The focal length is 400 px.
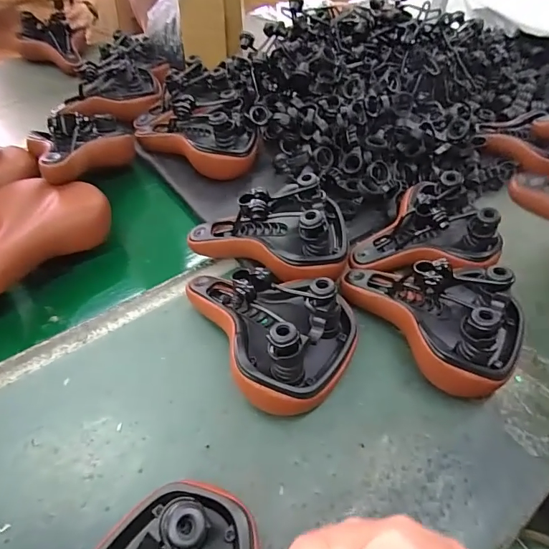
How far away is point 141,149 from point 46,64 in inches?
24.14

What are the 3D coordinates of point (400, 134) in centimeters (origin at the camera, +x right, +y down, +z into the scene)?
(25.2, -28.1, 80.9)

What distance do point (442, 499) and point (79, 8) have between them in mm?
1501

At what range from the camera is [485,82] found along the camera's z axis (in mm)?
1086

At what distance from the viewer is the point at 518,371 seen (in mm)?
569

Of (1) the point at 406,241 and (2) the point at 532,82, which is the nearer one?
(1) the point at 406,241

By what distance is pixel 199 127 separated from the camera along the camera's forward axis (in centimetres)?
84.0

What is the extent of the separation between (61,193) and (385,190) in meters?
0.560

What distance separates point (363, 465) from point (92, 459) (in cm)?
31.9

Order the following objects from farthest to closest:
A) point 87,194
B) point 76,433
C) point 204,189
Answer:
point 204,189
point 87,194
point 76,433

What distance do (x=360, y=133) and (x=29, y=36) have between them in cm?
96.5

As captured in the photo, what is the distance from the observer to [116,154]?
2.566 ft

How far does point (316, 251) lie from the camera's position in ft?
1.944

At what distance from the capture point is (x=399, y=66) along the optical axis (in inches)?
39.28

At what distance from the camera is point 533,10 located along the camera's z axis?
1.275 m

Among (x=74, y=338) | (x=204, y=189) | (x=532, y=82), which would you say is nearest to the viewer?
(x=74, y=338)

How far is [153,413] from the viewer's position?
20.01 inches

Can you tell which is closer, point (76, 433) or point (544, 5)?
point (76, 433)

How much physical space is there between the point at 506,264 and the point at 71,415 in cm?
78.7

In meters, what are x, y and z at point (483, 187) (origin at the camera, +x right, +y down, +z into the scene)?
(0.447, -0.186, 0.863)

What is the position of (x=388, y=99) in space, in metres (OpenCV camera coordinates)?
(0.218, -0.334, 0.773)

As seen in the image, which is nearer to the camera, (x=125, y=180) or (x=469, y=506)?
(x=469, y=506)

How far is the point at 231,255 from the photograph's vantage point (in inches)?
25.53
